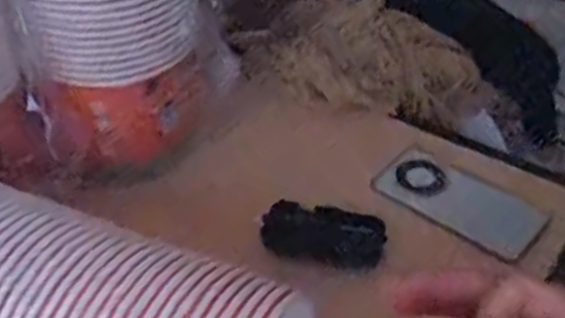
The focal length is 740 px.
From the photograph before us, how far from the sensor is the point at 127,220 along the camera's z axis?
664mm

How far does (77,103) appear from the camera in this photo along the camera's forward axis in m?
0.66

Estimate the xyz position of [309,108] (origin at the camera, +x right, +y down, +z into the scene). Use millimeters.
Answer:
(29, -54, 788)

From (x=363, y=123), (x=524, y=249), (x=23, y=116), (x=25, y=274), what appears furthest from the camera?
(x=363, y=123)

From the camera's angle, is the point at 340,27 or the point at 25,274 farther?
the point at 340,27

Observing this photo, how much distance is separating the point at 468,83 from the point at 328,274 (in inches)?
12.61

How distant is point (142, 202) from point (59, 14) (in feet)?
0.57

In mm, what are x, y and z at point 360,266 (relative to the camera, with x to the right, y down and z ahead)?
(67, 92, 632)

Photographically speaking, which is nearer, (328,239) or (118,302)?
(118,302)

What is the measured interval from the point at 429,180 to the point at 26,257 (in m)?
0.40

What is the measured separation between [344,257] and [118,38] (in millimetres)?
266

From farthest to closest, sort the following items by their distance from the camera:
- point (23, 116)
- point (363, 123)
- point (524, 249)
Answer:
point (363, 123) → point (524, 249) → point (23, 116)

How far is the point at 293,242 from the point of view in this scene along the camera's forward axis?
65.4cm

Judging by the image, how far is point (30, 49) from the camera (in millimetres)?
609

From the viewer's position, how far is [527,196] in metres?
0.70

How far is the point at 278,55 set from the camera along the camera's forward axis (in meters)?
0.82

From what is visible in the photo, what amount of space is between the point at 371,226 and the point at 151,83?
0.788 ft

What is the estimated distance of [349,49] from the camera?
836 mm

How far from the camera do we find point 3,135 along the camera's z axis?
61.2 centimetres

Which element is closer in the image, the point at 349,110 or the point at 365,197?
the point at 365,197

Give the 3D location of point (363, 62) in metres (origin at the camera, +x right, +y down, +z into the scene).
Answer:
(0.091, -0.108, 0.827)

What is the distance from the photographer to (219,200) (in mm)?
696
